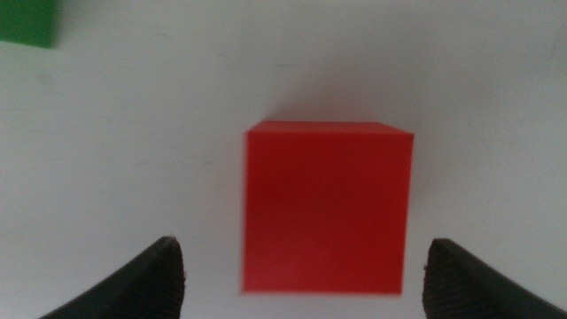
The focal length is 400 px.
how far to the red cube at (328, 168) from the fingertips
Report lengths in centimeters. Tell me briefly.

Distance is 3.1 cm.

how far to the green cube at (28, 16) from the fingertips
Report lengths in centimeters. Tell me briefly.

Distance is 13.4 cm.

